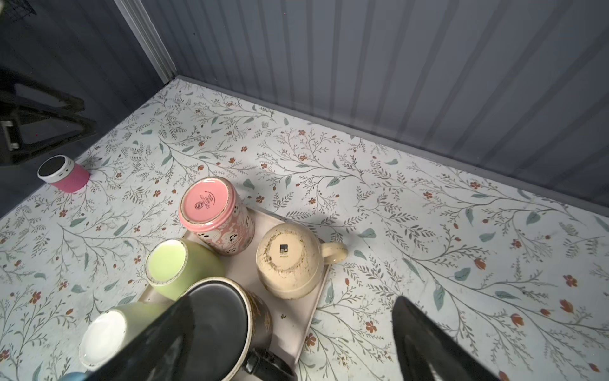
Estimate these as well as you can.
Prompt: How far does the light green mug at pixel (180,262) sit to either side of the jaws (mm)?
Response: left: 151 millimeters

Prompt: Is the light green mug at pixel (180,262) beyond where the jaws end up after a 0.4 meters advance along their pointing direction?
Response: no

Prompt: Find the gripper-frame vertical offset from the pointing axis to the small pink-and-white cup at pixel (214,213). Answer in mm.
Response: down: 73 millimeters

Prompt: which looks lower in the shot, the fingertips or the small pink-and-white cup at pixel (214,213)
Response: the fingertips

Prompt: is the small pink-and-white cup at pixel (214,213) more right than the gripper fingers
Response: no

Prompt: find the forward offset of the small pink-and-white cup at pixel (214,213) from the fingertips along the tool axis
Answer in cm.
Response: 18.4 centimeters

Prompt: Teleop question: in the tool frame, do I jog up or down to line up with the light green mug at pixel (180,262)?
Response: down

